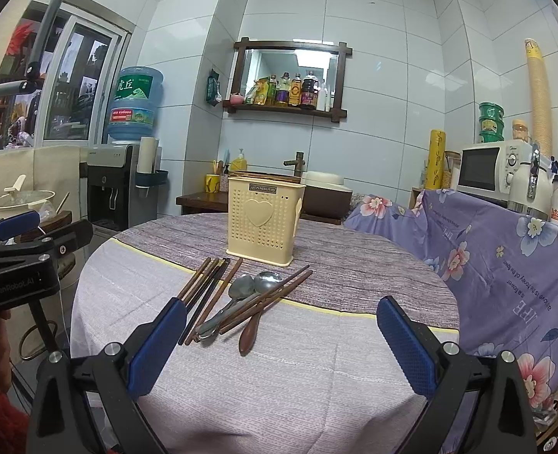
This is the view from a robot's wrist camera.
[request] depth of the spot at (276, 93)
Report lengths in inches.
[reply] 50.3 inches.
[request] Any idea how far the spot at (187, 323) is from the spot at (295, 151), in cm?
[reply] 131.8 centimeters.
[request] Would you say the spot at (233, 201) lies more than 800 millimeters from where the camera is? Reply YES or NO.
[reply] NO.
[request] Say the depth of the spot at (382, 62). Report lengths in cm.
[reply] 118.2 centimeters.
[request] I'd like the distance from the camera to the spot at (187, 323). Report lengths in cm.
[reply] 25.2 centimeters.
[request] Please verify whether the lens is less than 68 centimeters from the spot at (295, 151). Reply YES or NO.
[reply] NO.
